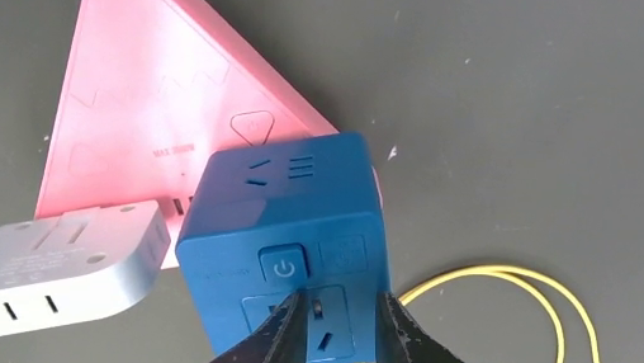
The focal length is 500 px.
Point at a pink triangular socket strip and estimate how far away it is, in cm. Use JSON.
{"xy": [166, 89], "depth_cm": 17.3}
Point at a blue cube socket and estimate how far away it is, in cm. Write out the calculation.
Pixel: (284, 216)
Edge pixels: (184, 272), (385, 243)
Apparent size = √((385 − 184)² + (272 − 243)²) = 203 px
Actual size ≈ 5.7 cm
Distance from the camera = focal length × actual size ÷ apparent size = 500 × 5.7 ÷ 203 = 14.0 cm
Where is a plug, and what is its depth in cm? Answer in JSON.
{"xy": [76, 267], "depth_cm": 15.2}
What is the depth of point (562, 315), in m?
0.267
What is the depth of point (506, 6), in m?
0.210
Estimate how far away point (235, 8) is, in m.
0.204
